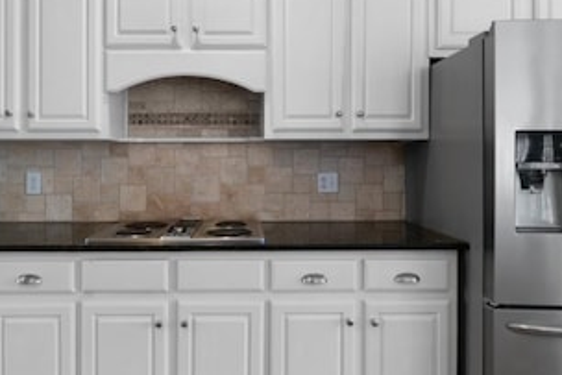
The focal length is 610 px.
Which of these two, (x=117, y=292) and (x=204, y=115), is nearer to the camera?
(x=117, y=292)

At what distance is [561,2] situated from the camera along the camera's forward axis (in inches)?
120

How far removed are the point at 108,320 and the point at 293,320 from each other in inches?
30.4

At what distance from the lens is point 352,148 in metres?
3.39

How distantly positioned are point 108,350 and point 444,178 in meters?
1.67

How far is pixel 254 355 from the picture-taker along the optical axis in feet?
8.57

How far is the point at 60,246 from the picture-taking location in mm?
2514

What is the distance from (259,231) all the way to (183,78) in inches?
39.1

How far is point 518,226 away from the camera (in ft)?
7.91

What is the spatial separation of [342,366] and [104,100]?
1.65 metres

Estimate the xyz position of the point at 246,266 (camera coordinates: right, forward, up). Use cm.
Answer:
(-15, 260, -33)

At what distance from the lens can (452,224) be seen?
9.18 ft

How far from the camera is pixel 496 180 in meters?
2.36

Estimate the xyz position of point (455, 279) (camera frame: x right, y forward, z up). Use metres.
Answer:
(0.74, 2.68, -0.39)

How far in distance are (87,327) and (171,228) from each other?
0.63m

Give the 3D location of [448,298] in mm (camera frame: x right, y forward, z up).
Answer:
(707, 2681, -469)

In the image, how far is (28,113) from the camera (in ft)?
9.48

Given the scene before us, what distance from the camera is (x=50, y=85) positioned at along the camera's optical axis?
2887mm

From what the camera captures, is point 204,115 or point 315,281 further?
point 204,115

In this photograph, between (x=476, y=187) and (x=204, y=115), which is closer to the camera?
(x=476, y=187)

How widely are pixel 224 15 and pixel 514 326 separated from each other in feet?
6.11
